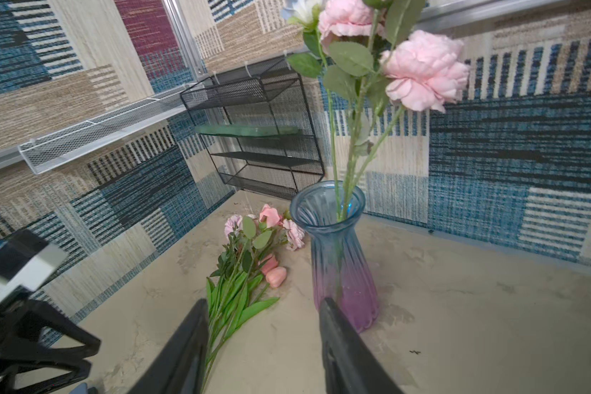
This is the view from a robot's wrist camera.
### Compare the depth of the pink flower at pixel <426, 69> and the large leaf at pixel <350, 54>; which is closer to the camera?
pink flower

